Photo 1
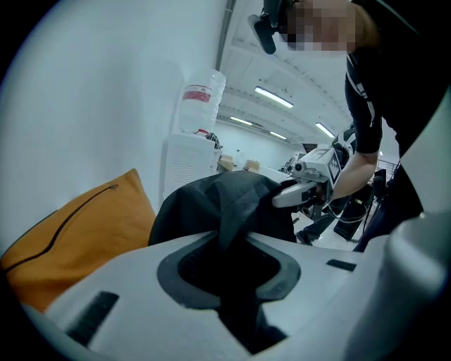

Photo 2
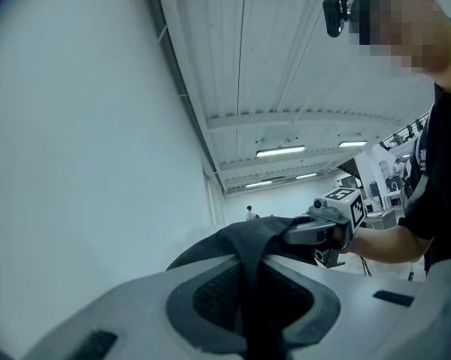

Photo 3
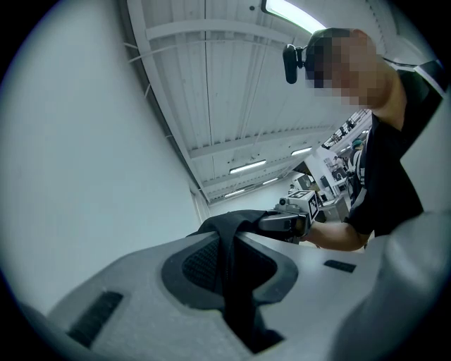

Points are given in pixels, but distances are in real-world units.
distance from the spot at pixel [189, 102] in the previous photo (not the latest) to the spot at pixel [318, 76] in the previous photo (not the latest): 1.76 m
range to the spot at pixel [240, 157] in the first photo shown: 5.76 m
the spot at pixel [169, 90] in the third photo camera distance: 0.94 m
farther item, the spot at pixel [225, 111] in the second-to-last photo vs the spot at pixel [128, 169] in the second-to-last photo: the spot at pixel [225, 111] in the second-to-last photo
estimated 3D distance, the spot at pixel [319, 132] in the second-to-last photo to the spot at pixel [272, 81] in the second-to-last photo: 2.08 m
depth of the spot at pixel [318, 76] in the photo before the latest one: 1.35 m
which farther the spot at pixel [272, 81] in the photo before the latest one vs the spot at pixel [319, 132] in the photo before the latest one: the spot at pixel [319, 132] in the photo before the latest one
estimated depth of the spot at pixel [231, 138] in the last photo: 2.17 m
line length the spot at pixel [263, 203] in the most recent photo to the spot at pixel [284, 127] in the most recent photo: 3.94 m
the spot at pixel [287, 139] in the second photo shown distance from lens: 2.85 m
